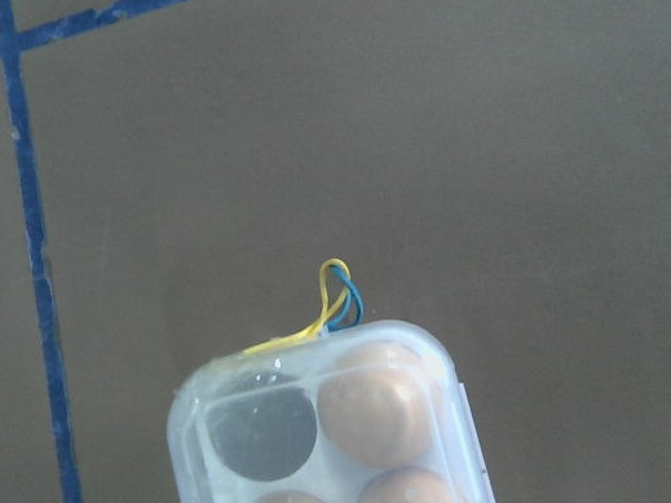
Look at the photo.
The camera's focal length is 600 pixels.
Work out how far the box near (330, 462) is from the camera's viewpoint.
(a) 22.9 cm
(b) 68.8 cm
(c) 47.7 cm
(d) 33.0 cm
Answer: (a) 22.9 cm
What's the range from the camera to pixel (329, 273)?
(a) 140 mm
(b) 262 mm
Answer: (b) 262 mm
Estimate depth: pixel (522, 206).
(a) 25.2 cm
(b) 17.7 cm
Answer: (a) 25.2 cm
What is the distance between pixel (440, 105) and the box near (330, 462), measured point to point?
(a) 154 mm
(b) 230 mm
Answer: (a) 154 mm
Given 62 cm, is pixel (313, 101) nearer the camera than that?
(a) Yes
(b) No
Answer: (a) Yes
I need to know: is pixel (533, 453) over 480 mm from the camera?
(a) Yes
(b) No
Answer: (b) No
